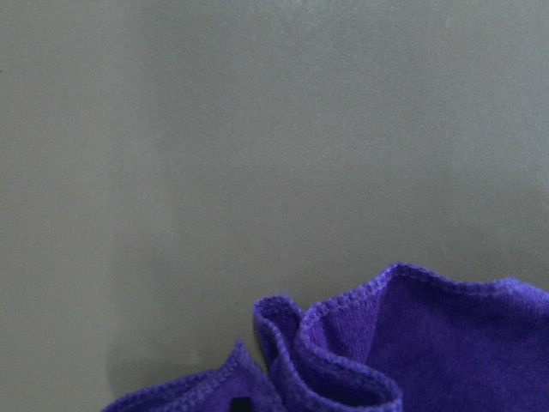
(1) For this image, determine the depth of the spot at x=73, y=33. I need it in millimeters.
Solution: 176 millimeters
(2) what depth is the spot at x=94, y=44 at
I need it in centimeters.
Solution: 17.6 centimeters
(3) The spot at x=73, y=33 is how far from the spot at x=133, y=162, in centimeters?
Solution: 6.3 centimeters
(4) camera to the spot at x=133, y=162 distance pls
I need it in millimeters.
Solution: 176 millimeters
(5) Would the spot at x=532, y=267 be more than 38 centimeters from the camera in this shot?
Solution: Nope
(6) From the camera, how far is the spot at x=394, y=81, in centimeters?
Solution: 16.9 centimeters
